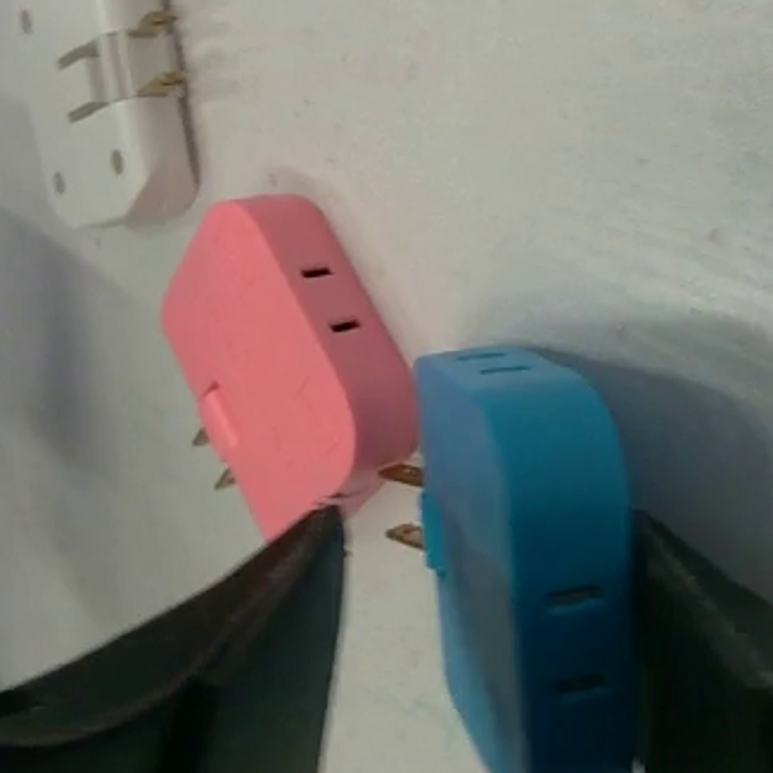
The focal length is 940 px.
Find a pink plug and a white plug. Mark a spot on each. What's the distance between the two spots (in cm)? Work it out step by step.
Pink plug: pixel (297, 375), depth ≈ 17.9 cm
White plug: pixel (103, 79), depth ≈ 21.3 cm
Difference in the image plane ≈ 8.7 cm
Depth difference = 21.3 - 17.9 = 3.4 cm
Distance = sqrt(difference in the image plane^2 + depth difference^2) = sqrt(8.7^2 + 3.4^2) = 9.3 cm
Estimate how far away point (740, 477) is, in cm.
13.4
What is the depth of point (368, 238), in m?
0.18
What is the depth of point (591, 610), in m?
0.12
